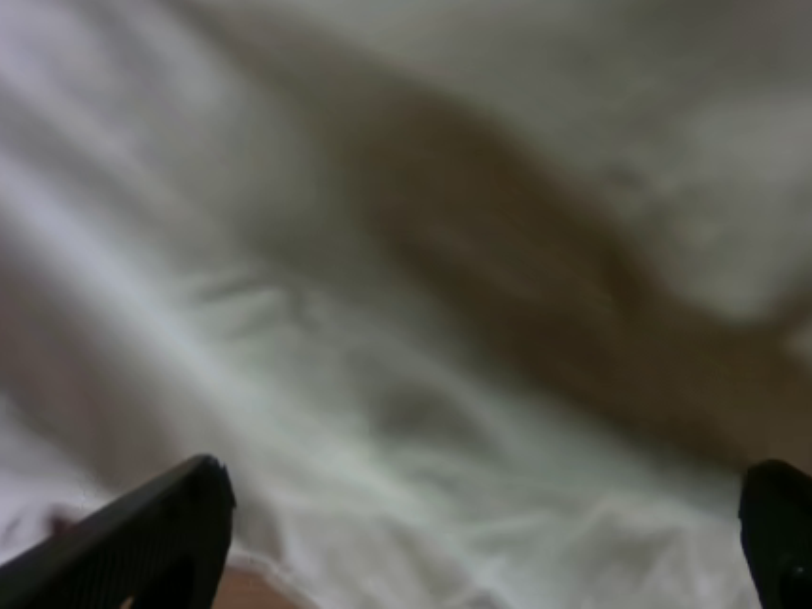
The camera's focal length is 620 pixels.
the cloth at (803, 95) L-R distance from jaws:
5.2 cm right
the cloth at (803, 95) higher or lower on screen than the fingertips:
higher
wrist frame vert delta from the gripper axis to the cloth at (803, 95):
5.5 cm up
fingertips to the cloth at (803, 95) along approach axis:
3.1 cm
